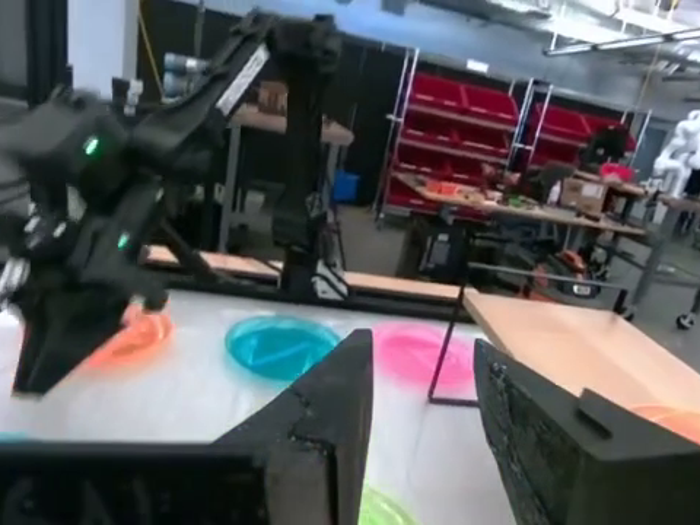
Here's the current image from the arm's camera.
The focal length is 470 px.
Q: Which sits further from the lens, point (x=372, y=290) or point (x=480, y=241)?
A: point (x=480, y=241)
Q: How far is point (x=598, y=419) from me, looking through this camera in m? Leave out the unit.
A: 0.06
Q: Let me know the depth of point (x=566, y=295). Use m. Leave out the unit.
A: 2.31
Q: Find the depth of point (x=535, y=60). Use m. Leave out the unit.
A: 4.77
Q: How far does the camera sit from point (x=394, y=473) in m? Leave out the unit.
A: 0.44
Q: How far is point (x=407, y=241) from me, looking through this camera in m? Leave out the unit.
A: 3.23
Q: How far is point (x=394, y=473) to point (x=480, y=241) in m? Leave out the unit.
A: 2.73
